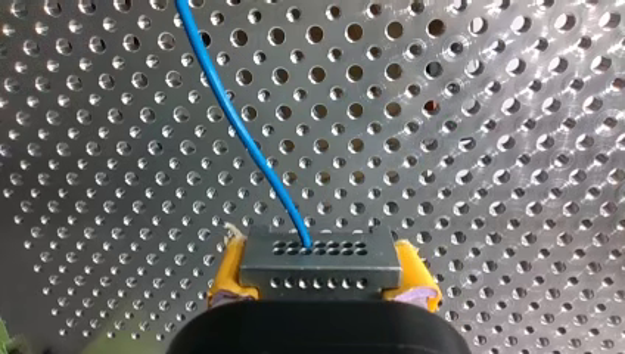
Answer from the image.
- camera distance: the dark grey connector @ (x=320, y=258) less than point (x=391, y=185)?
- Yep
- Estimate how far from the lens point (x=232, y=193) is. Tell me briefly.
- Point (x=232, y=193) has a depth from the camera of 0.274 metres.
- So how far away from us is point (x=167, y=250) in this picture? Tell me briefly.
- The camera is separated from point (x=167, y=250) by 0.301 metres.
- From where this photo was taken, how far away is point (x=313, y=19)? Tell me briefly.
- Point (x=313, y=19) lies at roughly 0.225 metres from the camera.
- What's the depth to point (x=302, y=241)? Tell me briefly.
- The z-distance from the camera to point (x=302, y=241) is 0.120 metres.
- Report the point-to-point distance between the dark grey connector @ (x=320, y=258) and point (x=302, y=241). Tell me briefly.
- distance from the dark grey connector @ (x=320, y=258) to point (x=302, y=241) is roughly 0.008 metres
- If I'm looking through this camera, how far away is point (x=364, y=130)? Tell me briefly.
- Point (x=364, y=130) appears at a camera distance of 0.247 metres.
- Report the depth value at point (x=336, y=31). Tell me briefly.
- Along the camera's viewing axis, point (x=336, y=31) is 0.226 metres out.
